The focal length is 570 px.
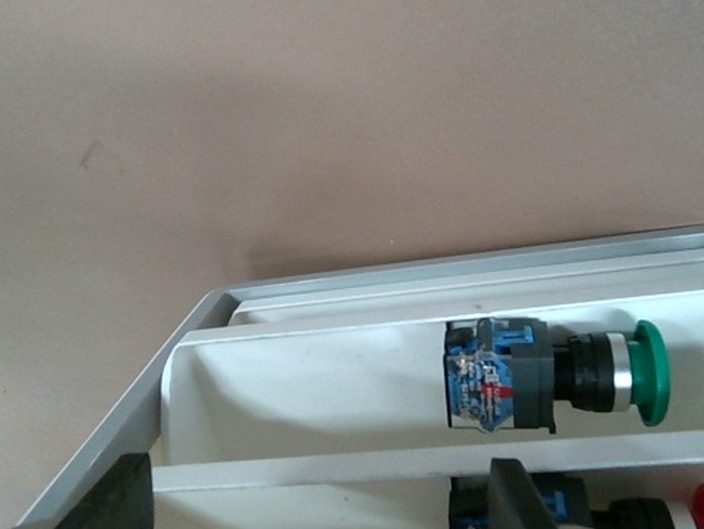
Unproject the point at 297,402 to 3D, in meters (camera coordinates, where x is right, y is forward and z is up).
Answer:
(-0.024, 0.248, -0.060)

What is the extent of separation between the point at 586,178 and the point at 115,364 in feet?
1.020

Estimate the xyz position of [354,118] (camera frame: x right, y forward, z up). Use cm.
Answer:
(0.2, 29.1, 7.4)

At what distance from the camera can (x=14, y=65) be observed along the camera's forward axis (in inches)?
12.29

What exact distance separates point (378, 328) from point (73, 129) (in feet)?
0.707

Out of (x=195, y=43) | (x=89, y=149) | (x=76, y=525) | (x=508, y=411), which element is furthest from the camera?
(x=89, y=149)

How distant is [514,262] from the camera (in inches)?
11.46

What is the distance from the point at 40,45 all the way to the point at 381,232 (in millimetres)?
208

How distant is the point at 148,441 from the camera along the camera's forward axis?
0.223 m

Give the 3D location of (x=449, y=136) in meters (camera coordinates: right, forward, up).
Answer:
(0.049, 0.286, 0.064)

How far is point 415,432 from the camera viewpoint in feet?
0.793

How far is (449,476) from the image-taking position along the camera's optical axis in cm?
16.9

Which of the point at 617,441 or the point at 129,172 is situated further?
the point at 129,172

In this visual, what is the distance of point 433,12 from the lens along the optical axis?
10.48 inches

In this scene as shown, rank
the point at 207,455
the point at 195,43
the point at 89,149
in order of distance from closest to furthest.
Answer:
the point at 207,455
the point at 195,43
the point at 89,149

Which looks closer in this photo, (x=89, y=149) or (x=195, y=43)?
(x=195, y=43)

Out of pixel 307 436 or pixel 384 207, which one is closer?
pixel 307 436

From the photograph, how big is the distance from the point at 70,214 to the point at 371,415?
224 mm

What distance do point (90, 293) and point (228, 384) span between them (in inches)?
6.40

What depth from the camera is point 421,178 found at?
29.7 cm

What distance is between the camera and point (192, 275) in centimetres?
34.4

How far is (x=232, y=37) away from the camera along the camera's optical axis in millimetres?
286

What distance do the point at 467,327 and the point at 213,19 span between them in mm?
195
